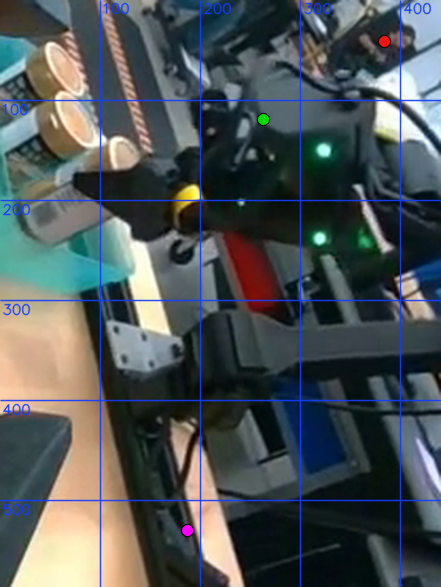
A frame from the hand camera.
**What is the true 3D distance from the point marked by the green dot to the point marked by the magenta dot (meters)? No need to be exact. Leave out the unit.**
0.42

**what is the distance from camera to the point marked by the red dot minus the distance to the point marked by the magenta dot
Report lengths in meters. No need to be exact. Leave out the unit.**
4.17

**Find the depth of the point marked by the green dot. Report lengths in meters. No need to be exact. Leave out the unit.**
0.44

